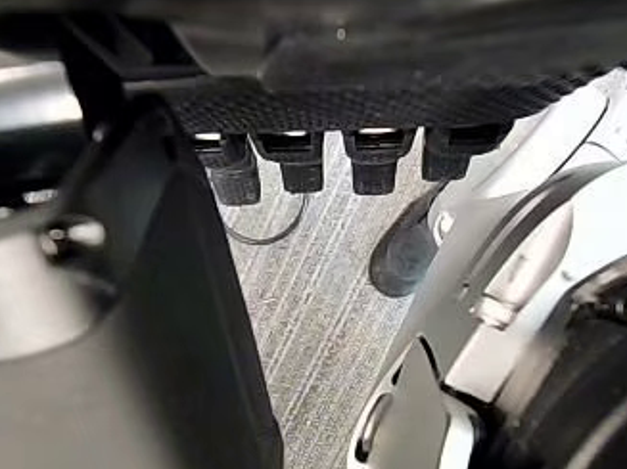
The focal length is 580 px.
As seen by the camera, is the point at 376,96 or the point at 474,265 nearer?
the point at 376,96

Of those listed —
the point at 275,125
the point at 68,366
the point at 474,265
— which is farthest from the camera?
the point at 474,265

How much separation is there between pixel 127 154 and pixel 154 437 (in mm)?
23

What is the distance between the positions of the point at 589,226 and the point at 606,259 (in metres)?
0.014

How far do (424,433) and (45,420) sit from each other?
0.072 meters

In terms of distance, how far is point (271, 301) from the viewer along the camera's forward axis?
0.675m

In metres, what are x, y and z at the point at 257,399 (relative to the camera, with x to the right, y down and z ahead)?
(-0.006, 0.019, 0.064)

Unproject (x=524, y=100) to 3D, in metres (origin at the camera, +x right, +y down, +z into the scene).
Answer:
(0.034, -0.021, 0.095)

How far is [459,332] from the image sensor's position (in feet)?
0.396

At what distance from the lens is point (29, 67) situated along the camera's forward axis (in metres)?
0.047

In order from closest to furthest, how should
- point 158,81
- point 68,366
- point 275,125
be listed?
point 68,366 → point 158,81 → point 275,125

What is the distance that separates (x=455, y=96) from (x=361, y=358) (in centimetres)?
59.8

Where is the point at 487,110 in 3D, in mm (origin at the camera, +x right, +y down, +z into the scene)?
(29, -21, 100)

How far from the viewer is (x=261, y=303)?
677 mm

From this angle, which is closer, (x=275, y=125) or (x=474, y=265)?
(x=275, y=125)

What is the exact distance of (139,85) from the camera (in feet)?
0.213

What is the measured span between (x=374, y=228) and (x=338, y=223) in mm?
41

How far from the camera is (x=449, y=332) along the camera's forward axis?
126 mm

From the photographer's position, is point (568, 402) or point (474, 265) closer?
point (568, 402)

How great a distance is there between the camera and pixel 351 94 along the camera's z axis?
0.085 m

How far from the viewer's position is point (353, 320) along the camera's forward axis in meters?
0.664

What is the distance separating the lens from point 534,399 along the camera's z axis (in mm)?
92

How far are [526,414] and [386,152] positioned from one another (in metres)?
0.058
